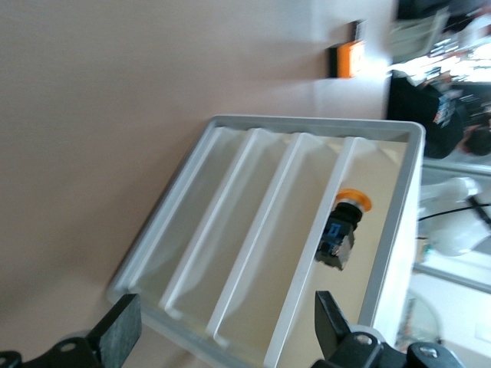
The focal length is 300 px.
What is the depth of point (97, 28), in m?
0.295
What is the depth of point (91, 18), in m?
0.289
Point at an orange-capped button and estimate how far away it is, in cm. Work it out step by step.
Location: (344, 230)
Edge pixels: (326, 265), (358, 191)
Size in pixels = sqrt((358 - 326)^2 + (265 - 191)^2) = 81 px
Physical size ≈ 8.4 cm
Distance = focal length * physical size / size in pixels = 300 * 8.4 / 81 = 31.1 cm
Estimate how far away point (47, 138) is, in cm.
27.9
